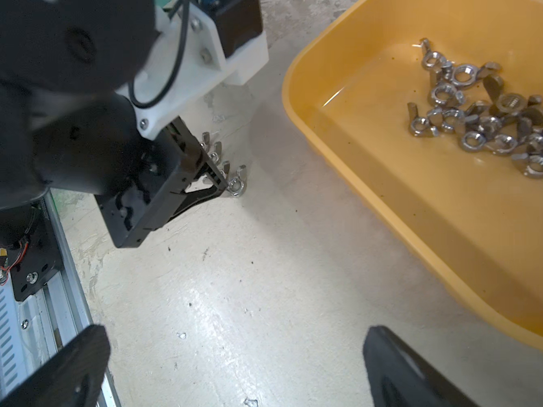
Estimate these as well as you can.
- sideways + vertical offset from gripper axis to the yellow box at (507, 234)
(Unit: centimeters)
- Right: 19.2 cm / down: 2.7 cm
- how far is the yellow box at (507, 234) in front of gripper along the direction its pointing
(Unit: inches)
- Roughly 3.9 in
